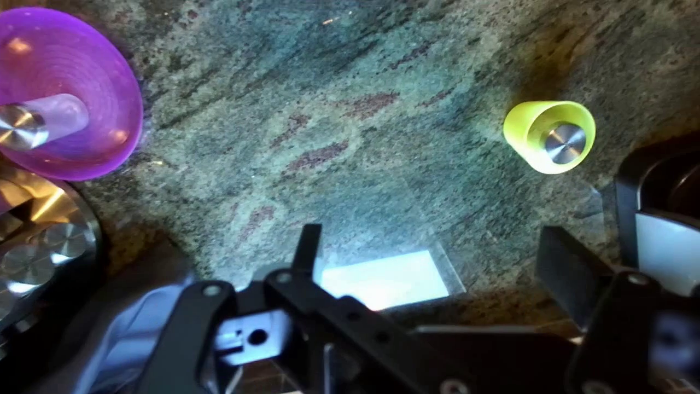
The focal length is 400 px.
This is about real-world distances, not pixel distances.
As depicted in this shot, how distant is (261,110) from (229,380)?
40.9cm

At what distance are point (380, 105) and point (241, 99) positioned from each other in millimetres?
165

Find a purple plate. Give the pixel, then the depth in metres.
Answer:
(104, 65), 0.450 metres

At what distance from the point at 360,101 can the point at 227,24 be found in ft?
0.561

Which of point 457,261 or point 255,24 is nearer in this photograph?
point 255,24

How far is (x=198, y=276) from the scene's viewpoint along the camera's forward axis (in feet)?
1.776

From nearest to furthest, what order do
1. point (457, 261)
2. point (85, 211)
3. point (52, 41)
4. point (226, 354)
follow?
point (226, 354), point (52, 41), point (85, 211), point (457, 261)

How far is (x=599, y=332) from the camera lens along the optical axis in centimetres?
8.6

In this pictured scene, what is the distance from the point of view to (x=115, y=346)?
19.02 inches

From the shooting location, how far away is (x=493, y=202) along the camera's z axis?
539mm

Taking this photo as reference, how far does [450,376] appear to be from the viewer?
7.1 centimetres

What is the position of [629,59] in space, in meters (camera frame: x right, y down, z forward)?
(0.332, -0.167, 0.482)

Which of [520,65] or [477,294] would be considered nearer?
[520,65]

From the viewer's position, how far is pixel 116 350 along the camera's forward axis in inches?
19.31

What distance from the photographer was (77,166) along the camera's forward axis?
0.482 m

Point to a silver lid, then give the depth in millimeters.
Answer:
[566, 143], 415 millimeters

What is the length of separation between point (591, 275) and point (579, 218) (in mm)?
491

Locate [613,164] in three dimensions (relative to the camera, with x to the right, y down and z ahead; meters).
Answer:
(0.344, -0.044, 0.529)

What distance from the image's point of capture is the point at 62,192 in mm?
479
